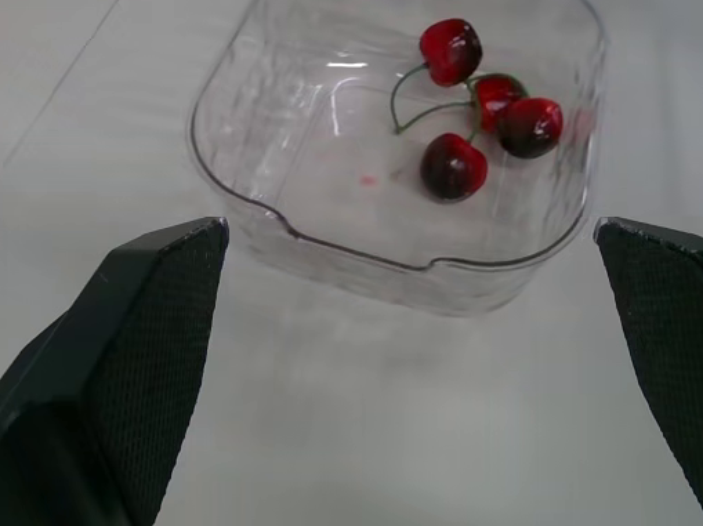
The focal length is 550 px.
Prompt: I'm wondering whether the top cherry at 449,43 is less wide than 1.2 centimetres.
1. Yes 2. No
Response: 2. No

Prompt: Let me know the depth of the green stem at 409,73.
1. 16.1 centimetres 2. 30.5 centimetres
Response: 2. 30.5 centimetres

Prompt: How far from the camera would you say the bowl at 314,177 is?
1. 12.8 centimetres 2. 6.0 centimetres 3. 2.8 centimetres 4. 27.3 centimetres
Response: 4. 27.3 centimetres

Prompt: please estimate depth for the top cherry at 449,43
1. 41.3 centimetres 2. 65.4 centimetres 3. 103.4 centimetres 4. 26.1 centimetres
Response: 4. 26.1 centimetres

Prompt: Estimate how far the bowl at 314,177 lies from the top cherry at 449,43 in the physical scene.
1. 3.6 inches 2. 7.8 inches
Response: 1. 3.6 inches

